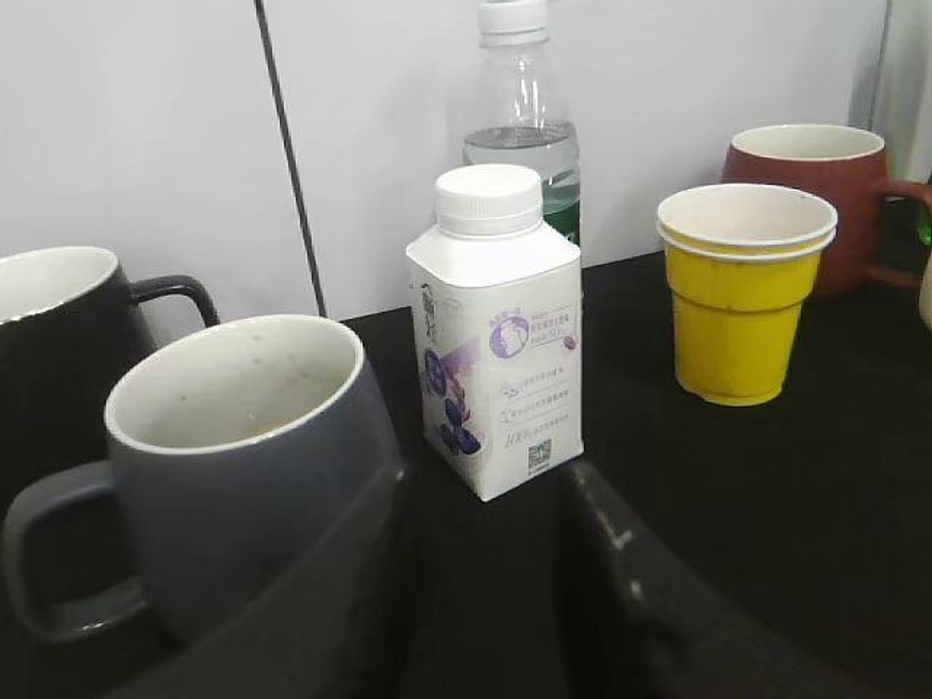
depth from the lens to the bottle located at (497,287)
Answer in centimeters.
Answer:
Approximately 24.7cm.
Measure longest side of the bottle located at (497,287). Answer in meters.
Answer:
Around 0.124m, longest side.
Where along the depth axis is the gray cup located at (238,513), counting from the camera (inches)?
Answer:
About 7.7in from the camera.
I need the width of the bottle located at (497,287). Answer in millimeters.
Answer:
I'd estimate 66mm.
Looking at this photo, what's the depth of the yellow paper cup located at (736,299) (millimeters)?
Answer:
The yellow paper cup located at (736,299) sits about 295mm away.
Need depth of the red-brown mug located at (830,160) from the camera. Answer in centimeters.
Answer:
Close to 36.8cm.
